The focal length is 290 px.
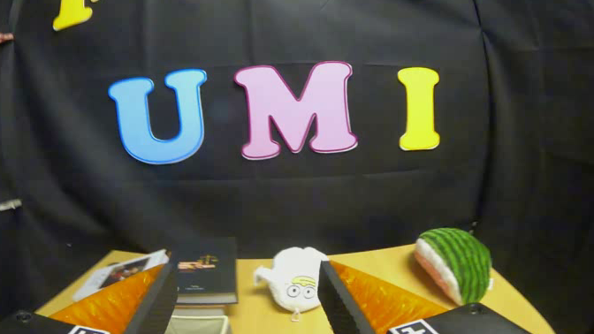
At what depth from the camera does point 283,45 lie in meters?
0.81

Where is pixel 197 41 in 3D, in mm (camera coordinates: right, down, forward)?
(-295, -445, 775)

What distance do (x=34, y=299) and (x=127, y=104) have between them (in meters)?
0.98

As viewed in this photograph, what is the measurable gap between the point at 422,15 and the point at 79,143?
1.30 metres

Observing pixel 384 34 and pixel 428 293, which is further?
pixel 384 34

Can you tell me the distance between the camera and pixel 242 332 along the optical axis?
0.51 metres

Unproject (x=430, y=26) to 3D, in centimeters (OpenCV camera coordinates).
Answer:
(50.4, -55.4, 85.0)

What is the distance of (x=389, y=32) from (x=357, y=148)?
18.15 inches

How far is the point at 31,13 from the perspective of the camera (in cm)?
61.9

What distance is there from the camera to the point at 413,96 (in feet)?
2.93

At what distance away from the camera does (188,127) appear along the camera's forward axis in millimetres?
830

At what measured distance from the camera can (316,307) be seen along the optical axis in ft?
1.85

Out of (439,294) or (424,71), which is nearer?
(439,294)

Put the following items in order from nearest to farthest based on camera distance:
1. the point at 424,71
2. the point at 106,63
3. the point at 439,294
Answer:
the point at 439,294, the point at 106,63, the point at 424,71

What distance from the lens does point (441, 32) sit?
2.814 feet

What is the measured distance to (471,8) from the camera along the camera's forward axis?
0.84 meters

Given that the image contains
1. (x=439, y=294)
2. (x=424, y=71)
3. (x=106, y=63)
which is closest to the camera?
(x=439, y=294)

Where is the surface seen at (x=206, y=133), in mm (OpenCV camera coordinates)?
(-272, -114, 841)

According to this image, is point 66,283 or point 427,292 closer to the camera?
point 427,292

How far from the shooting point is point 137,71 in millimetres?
768

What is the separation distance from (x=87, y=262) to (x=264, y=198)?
0.77 m

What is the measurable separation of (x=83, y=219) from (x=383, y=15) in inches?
53.07

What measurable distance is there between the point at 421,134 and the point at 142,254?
3.549 feet
